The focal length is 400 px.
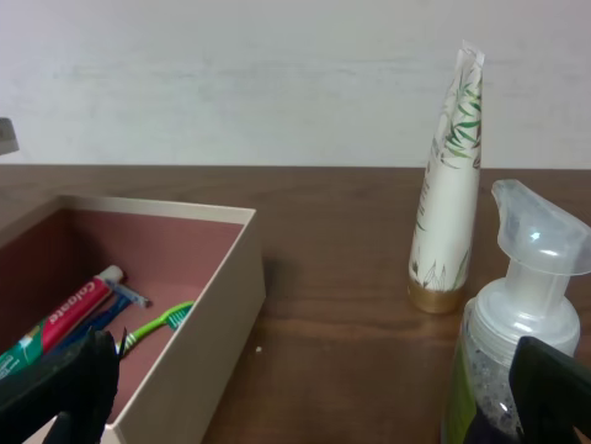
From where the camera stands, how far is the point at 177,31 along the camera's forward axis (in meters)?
0.539

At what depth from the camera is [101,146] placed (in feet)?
2.131

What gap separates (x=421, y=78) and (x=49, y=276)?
48.3 cm

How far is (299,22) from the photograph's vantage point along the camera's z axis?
51.1 centimetres

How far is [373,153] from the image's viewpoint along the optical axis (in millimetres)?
590

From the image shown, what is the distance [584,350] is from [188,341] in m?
0.289

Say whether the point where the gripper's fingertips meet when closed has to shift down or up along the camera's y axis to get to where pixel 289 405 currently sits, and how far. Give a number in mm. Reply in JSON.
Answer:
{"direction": "down", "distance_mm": 91}

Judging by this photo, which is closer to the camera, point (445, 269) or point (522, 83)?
point (445, 269)

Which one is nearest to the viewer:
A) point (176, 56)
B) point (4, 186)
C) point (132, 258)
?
point (132, 258)

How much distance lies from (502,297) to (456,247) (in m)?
0.141

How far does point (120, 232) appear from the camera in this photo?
1.212 feet

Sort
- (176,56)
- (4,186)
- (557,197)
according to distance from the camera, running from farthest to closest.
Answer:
1. (4,186)
2. (176,56)
3. (557,197)

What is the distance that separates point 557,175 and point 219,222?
1.606 ft

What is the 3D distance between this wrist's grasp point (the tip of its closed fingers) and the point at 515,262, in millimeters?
102

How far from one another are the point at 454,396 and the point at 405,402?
0.078 metres

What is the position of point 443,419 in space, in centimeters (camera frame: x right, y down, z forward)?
(8.9, 11.9, 23.5)

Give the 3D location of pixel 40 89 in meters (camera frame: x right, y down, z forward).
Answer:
(-0.385, -0.200, 0.613)

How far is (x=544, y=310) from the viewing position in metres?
0.151

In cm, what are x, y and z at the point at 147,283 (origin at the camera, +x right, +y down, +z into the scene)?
(-14.3, 5.9, 39.2)

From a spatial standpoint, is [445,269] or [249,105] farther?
[249,105]

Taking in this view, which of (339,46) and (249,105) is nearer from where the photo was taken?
(339,46)

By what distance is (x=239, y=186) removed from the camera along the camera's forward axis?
22.40 inches

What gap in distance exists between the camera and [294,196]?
535mm

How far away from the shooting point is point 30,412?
0.226ft

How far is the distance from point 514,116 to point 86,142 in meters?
0.647

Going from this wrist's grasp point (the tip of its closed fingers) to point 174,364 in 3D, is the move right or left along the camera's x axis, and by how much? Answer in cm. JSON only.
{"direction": "left", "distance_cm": 6.7}

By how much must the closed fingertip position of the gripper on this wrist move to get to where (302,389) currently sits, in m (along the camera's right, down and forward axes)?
(0.001, 0.084, 0.188)
